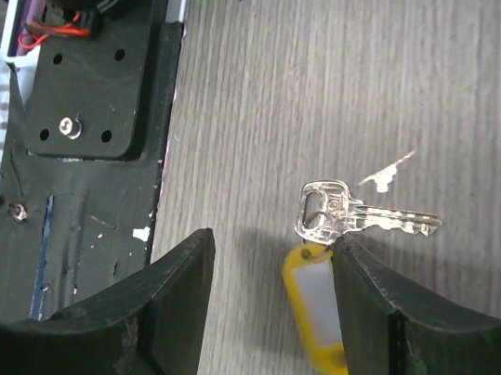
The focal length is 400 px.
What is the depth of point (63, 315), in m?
0.08
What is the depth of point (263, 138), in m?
0.17
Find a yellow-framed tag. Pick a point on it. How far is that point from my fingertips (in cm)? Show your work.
Where the fingertips would meet: at (271, 243), depth ~ 14.9 cm
Yellow-framed tag: at (308, 272), depth ~ 15.6 cm
Forward = object depth - fingertip depth = 15.6 - 14.9 = 0.7 cm
Right of the fingertips ~ 1.4 cm
Down from the fingertips ~ 1.2 cm
Straight-line distance = sqrt(forward**2 + right**2 + down**2) = sqrt(0.7**2 + 1.4**2 + 1.2**2) = 2.0 cm
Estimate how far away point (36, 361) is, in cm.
4.6
